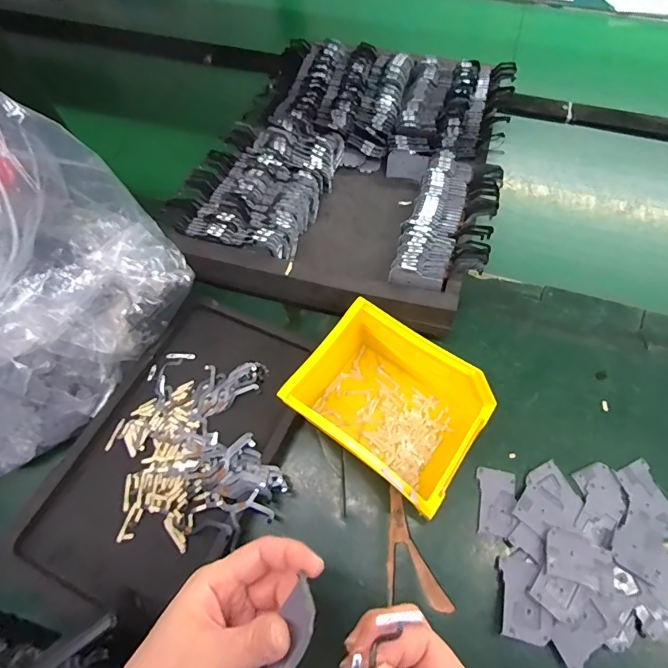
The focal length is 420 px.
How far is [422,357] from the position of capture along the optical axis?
341mm

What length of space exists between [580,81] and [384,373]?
0.575 meters

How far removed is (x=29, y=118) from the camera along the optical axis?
263 mm

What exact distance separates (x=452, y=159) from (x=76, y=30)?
77.5 centimetres

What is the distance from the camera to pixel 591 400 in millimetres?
369

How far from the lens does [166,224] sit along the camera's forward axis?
42.4 cm

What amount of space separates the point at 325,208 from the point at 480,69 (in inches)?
11.44

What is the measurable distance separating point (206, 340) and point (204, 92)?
0.513 meters

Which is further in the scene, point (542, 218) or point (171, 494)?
point (542, 218)

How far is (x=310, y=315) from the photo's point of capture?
0.423m

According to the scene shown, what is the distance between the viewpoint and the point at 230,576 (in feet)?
0.850

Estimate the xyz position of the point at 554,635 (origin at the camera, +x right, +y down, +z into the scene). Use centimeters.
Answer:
(15.2, 20.5, 29.8)

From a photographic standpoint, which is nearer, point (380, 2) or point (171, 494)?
point (171, 494)

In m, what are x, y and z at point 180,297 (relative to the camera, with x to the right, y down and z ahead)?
(-0.139, -0.035, 0.399)

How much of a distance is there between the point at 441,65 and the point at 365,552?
56.7 cm

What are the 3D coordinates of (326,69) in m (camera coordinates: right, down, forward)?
(-0.009, -0.352, 0.534)

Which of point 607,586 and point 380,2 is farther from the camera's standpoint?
point 380,2

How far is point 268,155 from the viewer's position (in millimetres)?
458

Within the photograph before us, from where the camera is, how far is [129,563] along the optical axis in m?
0.340

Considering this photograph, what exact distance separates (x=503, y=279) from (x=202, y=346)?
305mm

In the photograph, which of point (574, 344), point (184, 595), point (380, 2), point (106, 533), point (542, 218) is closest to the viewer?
point (184, 595)

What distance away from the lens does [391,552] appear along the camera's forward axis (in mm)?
339

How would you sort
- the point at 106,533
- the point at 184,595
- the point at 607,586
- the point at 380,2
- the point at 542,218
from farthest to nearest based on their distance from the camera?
the point at 380,2 → the point at 542,218 → the point at 106,533 → the point at 607,586 → the point at 184,595
